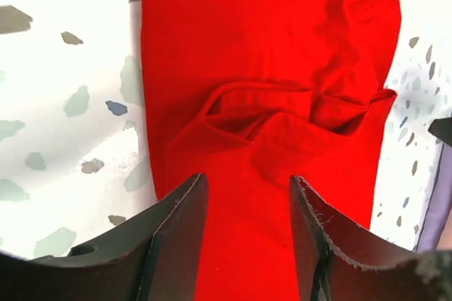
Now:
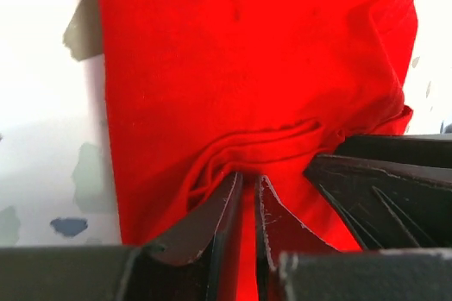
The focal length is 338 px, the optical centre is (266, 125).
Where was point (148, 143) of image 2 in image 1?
[168, 60]
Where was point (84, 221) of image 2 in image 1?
[126, 107]
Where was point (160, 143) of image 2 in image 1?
[176, 62]
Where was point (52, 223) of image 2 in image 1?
[106, 103]
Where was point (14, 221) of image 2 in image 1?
[86, 95]
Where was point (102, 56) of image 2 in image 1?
[141, 0]
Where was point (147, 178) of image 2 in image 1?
[167, 84]
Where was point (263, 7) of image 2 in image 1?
out of view
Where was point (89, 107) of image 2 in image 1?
[132, 31]
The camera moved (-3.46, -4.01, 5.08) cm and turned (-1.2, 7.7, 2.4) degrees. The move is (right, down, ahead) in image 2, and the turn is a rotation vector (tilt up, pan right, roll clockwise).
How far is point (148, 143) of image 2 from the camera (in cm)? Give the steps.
In image 1: (168, 60)
Lens distortion: small
Without the rotation = (168, 60) rotated by (1.2, -7.7, -2.4) degrees = (113, 54)
Shift in y = 54 - 143 = -89 px
Pixels from centre = 54 - 125 = -71 px
Depth = (focal length * move down - pixels from centre * move ahead) / shift = (338 * (-4.01) - (-71) * 5.08) / (-89) = (-1355.38 - (-360.68)) / (-89) = -994.7 / (-89) = 11.2 cm
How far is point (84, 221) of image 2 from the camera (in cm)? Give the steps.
In image 1: (126, 107)
Lens distortion: small
Without the rotation = (126, 107) rotated by (1.2, -7.7, -2.4) degrees = (68, 106)
Shift in y = 106 - 221 = -115 px
Pixels from centre = 106 - 125 = -19 px
Depth = (focal length * move down - pixels from centre * move ahead) / shift = (338 * (-4.01) - (-19) * 5.08) / (-115) = (-1355.38 - (-96.52)) / (-115) = -1258.86 / (-115) = 10.9 cm
